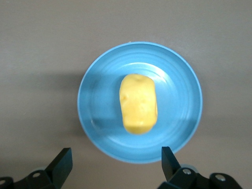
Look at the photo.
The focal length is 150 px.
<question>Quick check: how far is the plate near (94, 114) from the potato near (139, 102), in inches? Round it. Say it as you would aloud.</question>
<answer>Three inches</answer>
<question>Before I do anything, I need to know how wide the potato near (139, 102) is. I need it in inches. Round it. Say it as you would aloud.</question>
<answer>Two inches</answer>
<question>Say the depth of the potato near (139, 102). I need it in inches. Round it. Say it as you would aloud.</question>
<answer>Eight inches</answer>
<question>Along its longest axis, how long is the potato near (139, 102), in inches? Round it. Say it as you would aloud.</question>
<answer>Four inches</answer>
